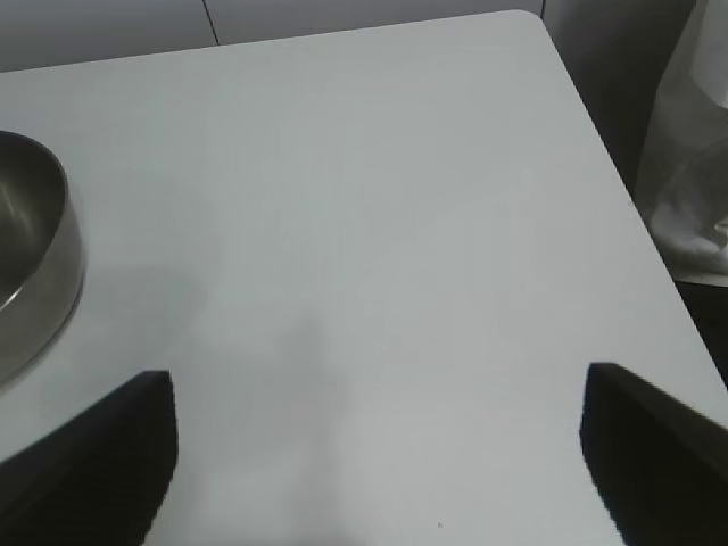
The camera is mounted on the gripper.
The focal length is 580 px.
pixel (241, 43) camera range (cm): 64
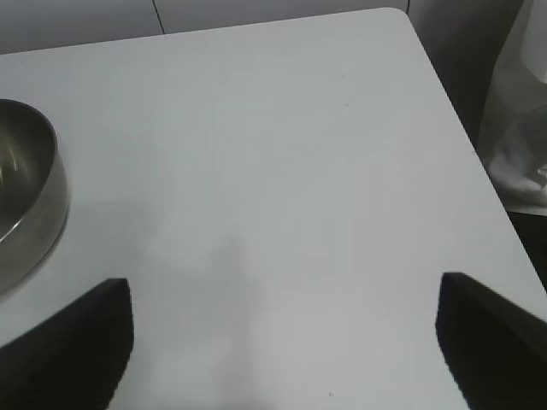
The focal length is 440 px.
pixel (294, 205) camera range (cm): 42
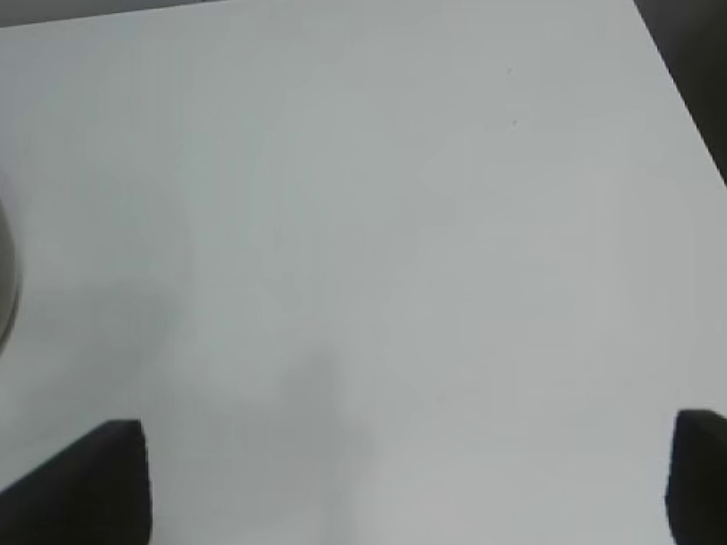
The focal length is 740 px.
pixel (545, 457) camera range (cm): 35
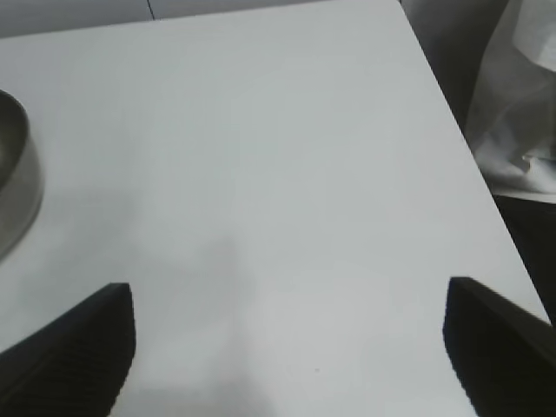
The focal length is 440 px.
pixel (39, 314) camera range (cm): 35
